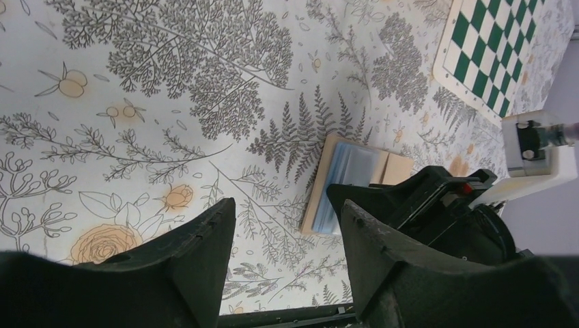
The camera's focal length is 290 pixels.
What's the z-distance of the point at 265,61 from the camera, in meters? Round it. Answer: 0.23 m
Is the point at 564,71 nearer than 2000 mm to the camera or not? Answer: Yes
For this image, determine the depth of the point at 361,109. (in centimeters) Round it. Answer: 31 cm
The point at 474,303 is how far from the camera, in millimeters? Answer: 46 mm
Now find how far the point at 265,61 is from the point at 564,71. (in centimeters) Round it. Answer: 88 cm
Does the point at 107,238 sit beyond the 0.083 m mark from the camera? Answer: Yes
